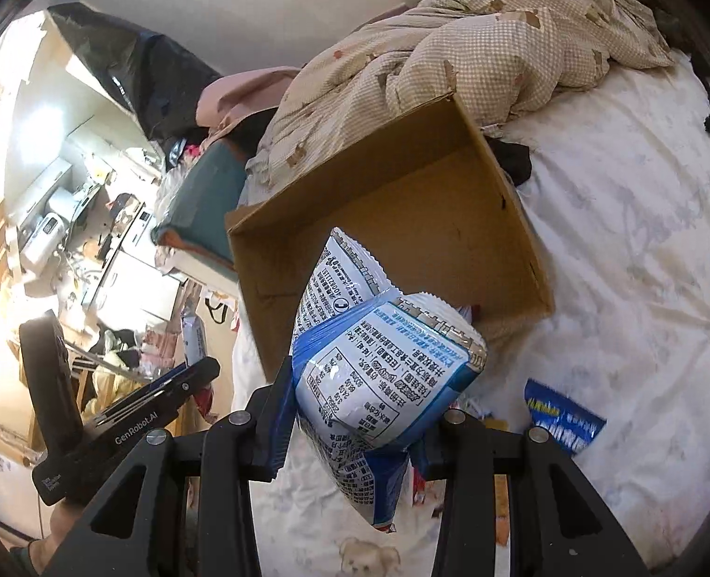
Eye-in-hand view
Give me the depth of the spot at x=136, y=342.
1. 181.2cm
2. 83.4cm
1
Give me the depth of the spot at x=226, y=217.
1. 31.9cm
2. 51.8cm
1
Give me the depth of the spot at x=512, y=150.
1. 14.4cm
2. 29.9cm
2
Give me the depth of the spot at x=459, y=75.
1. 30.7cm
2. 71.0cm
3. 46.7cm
1
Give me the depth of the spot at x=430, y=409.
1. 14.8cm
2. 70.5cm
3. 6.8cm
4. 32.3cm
3
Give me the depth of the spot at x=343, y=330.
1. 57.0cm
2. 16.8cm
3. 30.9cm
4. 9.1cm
4
